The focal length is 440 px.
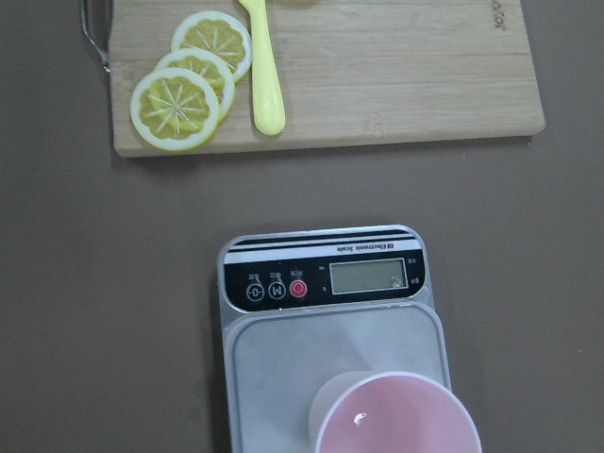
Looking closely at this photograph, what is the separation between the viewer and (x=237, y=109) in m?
0.34

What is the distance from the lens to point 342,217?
353mm

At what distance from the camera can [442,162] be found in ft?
1.22

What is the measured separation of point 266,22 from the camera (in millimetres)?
350

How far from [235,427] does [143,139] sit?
0.696 feet

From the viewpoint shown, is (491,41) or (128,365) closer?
(128,365)

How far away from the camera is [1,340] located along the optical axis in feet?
1.01

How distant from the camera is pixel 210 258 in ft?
1.10

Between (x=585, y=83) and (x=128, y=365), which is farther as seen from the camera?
(x=585, y=83)

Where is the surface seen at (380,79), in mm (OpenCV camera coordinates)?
(64, -122, 360)

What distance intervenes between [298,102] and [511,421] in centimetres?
30.1

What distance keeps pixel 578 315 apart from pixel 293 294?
242mm

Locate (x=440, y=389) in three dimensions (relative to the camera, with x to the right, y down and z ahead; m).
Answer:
(0.075, 0.087, 0.239)

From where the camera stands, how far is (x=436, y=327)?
0.31m

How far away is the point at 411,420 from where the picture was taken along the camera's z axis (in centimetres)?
27.5

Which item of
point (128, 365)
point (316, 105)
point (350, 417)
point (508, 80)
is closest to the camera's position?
point (350, 417)

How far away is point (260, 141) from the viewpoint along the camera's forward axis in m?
0.34

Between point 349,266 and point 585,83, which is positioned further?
point 585,83

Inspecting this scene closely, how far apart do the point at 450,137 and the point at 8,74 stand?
0.35 meters

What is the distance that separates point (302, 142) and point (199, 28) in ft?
0.40

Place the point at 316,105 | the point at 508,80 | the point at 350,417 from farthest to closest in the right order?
the point at 508,80 → the point at 316,105 → the point at 350,417

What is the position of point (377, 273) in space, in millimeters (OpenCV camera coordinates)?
(56, 33, 327)

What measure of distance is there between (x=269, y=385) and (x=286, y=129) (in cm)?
18.8
